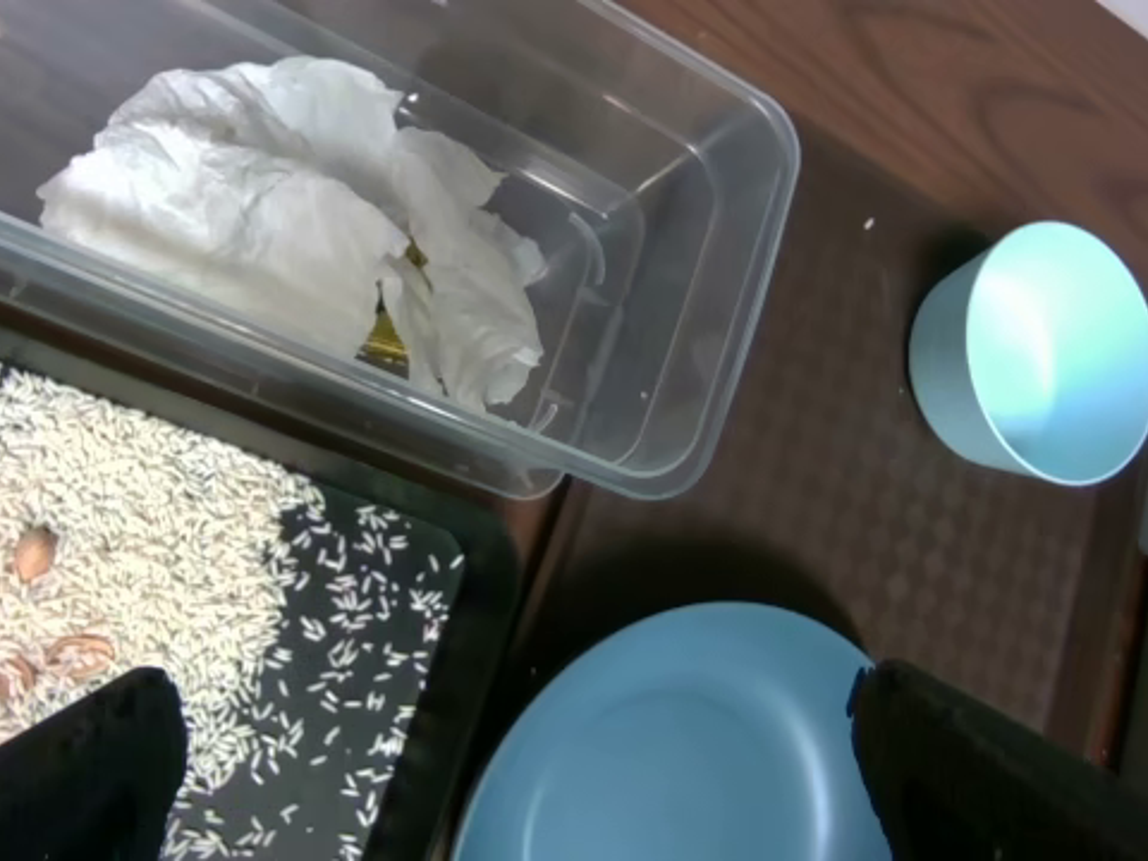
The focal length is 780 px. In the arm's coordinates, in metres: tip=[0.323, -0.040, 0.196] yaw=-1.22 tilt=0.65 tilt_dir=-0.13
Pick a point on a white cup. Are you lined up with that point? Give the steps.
White cup: pixel (1036, 350)
Where the gripper would land if it went straight down: (327, 578)
Gap right in the picture: about 0.346 m
Gap up in the picture: about 0.110 m
Picture right, in the arm's axes = (cos(yaw), sin(yaw)) = (cos(-1.22), sin(-1.22)) = (0.344, -0.939)
Picture up, in the arm's axes = (-sin(yaw), cos(yaw)) = (0.939, 0.344)
Move = gap right * picture right + gap up * picture up = 0.346 * (0.344, -0.939) + 0.110 * (0.939, 0.344) = (0.222, -0.287) m
Target = tip + move = (0.323, -0.040) + (0.222, -0.287) = (0.545, -0.327) m
Distance to move = sqrt(0.222^2 + (-0.287)^2) = 0.363 m
Lined up (within 0.02 m)? 0.363 >= 0.02, so no
